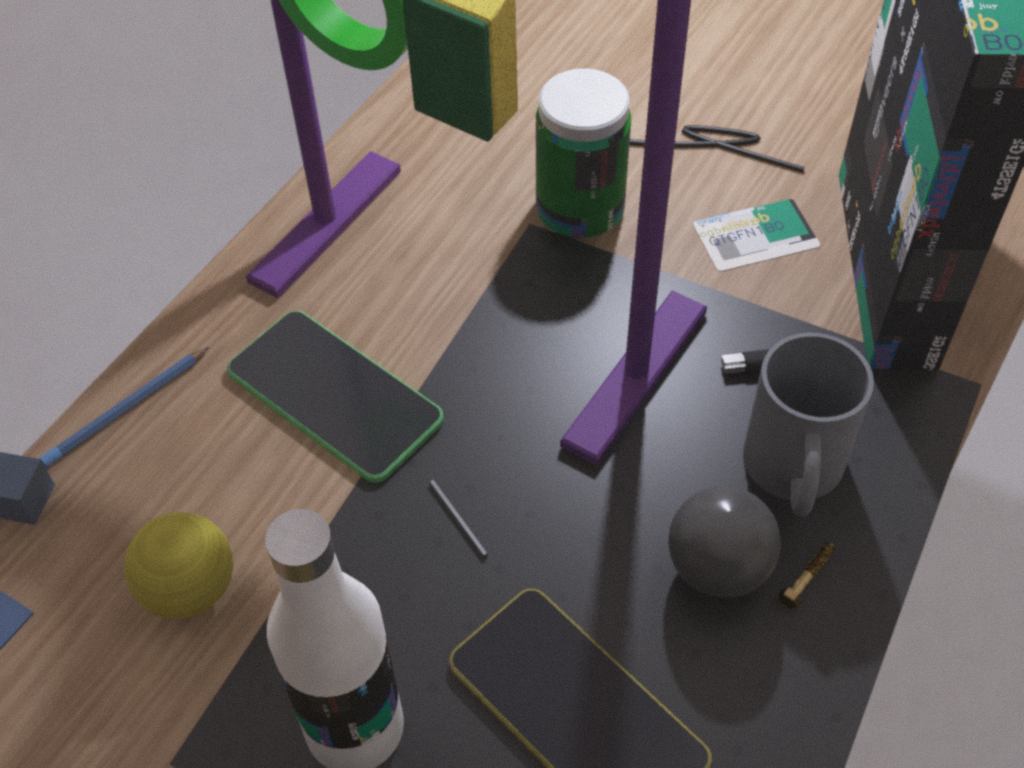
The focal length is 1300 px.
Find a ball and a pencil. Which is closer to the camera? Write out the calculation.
Ball: at (178, 565), depth: about 78.9 cm
Pencil: at (120, 408), depth: about 92.5 cm
Compare the depths: 78.9 < 92.5
Answer: ball
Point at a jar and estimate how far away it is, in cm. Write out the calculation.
Position in the image: (582, 152)
Edge pixels: (583, 69), (583, 237)
Apparent size = 237 - 69 = 168 px
True size: about 12.8 cm
Distance from the camera = focal length * true size / apparent size = 1300 * 12.8 / 168 = 99.0 cm
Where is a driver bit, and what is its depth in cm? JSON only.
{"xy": [458, 518], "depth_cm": 87.1}
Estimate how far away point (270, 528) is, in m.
0.61
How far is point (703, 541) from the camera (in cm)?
79.2
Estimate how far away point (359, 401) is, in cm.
92.4
